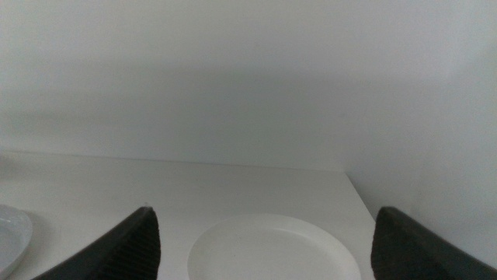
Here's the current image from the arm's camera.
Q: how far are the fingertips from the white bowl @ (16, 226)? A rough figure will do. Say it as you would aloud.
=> Forty-two centimetres
